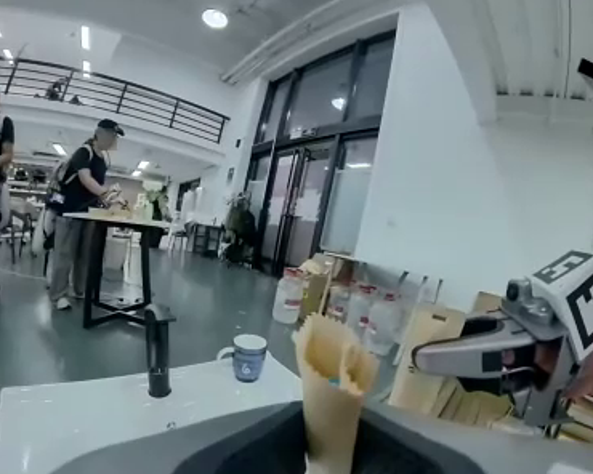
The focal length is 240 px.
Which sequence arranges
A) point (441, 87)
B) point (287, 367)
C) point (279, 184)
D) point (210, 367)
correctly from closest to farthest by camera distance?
point (210, 367), point (287, 367), point (441, 87), point (279, 184)

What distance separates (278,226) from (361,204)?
1.759 m

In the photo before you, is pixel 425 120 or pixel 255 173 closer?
pixel 425 120

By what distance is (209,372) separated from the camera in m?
0.476

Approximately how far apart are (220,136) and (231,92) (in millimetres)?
1294

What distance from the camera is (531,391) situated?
0.125m

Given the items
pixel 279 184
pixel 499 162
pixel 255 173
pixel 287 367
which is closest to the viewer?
pixel 287 367

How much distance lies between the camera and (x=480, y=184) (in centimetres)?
196.2

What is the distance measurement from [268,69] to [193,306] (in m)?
5.437

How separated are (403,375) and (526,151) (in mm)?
2641

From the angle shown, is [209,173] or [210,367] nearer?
[210,367]

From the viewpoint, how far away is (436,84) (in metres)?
2.408

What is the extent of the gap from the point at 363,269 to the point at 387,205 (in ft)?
2.678

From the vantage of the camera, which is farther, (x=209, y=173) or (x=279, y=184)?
(x=209, y=173)

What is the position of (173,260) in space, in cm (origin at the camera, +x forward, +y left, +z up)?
(438.9, 232.3, -37.5)

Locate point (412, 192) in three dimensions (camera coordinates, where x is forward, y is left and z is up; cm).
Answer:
(247.0, -123.6, 51.4)

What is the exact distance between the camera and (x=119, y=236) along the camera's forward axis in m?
3.158

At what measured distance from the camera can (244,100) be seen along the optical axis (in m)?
5.793

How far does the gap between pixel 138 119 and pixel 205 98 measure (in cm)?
177.2

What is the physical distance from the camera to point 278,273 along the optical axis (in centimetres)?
435.2

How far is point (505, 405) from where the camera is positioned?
1234 mm

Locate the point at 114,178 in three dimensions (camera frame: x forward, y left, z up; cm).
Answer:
(676.4, 558.1, 200.5)

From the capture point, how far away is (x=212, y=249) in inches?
221.16
